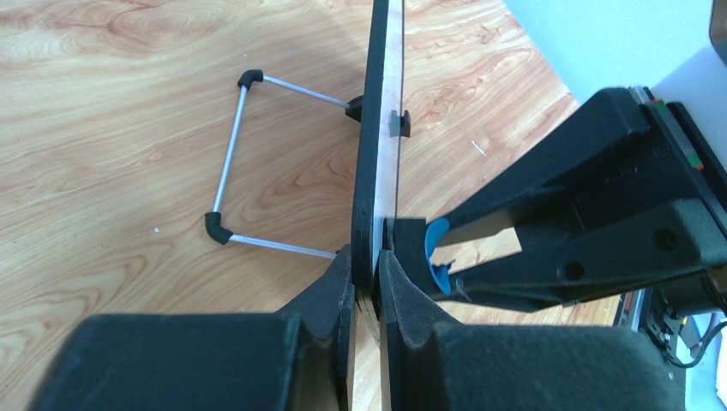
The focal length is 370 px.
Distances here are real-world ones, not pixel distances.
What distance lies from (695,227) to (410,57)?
16.29 inches

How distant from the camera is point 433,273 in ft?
0.505

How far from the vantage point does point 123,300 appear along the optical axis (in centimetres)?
22.1

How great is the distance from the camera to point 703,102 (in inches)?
5.04

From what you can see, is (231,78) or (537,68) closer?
(231,78)

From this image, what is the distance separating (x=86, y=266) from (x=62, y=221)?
0.103 ft

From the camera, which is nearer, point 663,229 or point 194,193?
point 663,229

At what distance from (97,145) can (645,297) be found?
69.2 centimetres

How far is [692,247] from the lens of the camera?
114 mm

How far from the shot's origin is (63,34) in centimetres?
25.9

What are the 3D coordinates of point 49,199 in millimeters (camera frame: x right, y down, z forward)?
(-193, -6, 220)

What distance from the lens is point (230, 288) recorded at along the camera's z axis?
0.255 meters

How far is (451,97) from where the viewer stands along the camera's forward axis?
49.1cm

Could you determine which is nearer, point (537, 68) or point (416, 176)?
point (416, 176)

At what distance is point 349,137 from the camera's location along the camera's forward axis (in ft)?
1.199

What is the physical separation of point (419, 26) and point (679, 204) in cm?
47.6

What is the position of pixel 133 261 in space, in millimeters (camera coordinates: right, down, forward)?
(-149, 33, 231)

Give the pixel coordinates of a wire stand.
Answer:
(225, 172)
